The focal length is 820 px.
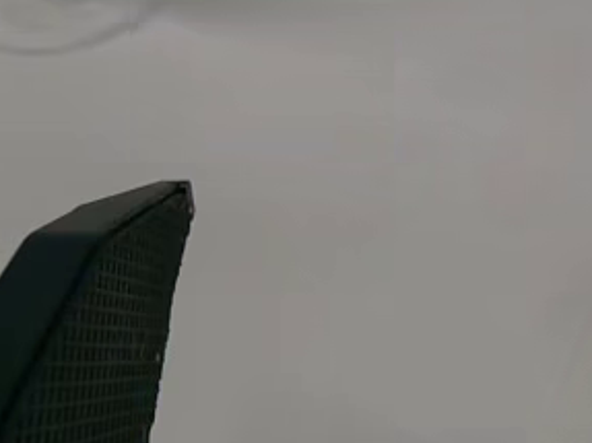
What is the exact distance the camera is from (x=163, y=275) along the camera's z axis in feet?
0.32

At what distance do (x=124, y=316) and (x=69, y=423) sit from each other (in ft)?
0.05

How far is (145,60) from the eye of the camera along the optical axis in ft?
0.85

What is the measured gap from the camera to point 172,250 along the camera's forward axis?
10.1 cm

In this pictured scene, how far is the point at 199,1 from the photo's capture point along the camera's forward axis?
27.6cm

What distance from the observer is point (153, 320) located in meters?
0.09

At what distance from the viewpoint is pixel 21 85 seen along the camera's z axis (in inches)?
10.14

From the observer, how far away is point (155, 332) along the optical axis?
94mm

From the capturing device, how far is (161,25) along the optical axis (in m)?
0.27

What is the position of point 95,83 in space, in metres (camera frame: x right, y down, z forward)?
(-0.060, -0.042, 0.255)

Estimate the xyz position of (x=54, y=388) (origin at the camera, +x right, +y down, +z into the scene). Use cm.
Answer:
(-1.9, 1.3, 6.9)

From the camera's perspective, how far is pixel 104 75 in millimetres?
257

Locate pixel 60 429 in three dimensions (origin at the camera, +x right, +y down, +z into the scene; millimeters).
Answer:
(-18, 16, 70)
